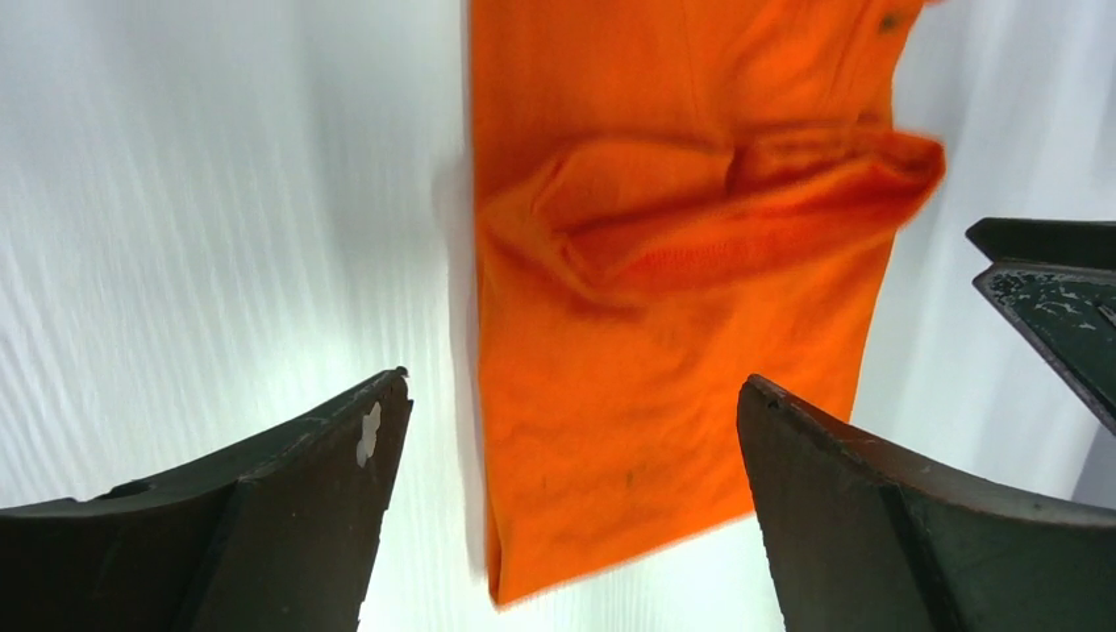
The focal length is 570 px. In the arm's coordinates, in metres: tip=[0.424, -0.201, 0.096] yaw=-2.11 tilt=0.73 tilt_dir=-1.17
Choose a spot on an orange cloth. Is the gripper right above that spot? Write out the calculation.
Orange cloth: pixel (658, 198)
Going straight down, the gripper lands at: (471, 313)
Gap right in the picture ≈ 0.072 m
Gap up in the picture ≈ 0.041 m
Picture right, in the arm's axes = (cos(yaw), sin(yaw)) = (cos(-2.11), sin(-2.11)) = (-0.513, -0.858)
Picture up, in the arm's axes = (-sin(yaw), cos(yaw)) = (0.858, -0.513)
Move = gap right × picture right + gap up × picture up = 0.072 × (-0.513, -0.858) + 0.041 × (0.858, -0.513) = (-0.002, -0.083) m
Goal = tip + move = (0.424, -0.201) + (-0.002, -0.083) = (0.422, -0.284) m
Distance to move = √((-0.002)² + (-0.083)²) = 0.083 m
Lined up (within 0.02 m)? 0.083 ≥ 0.02, so no
